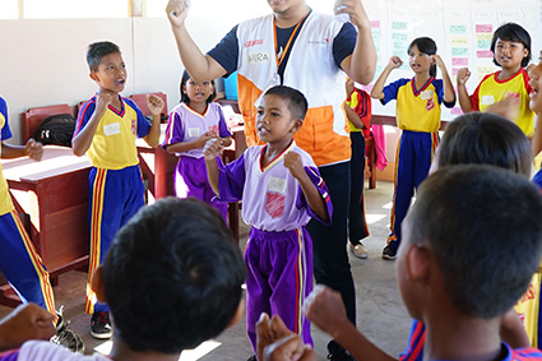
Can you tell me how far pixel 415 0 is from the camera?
5.86 metres

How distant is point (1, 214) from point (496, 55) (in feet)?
9.06

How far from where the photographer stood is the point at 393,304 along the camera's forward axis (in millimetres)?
4055

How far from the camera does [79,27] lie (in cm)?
624

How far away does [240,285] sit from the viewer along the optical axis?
1.08m

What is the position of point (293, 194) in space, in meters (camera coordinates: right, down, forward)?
(0.08, 0.05, 2.60)

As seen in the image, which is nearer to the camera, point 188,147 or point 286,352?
point 286,352

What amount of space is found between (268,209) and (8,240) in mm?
1173

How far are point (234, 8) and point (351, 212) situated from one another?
4158mm

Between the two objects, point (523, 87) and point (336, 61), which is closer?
point (336, 61)

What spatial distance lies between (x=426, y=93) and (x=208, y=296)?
3883mm

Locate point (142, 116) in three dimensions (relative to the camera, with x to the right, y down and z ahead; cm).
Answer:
(-69, -35, 397)

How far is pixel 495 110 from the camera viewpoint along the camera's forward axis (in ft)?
7.93

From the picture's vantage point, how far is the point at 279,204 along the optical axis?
8.58ft

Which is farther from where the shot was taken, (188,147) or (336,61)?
(188,147)

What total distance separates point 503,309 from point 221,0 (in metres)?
7.33

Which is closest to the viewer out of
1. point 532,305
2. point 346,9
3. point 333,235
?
point 532,305

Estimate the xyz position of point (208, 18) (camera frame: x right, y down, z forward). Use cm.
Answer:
(-66, -173, 777)

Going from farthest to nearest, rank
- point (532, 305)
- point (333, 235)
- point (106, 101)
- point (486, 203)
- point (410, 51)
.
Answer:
point (410, 51), point (106, 101), point (333, 235), point (532, 305), point (486, 203)

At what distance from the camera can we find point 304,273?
8.75ft

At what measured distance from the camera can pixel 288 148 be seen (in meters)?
2.65

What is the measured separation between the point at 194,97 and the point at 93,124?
2.45 ft

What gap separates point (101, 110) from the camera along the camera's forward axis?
3.59 metres
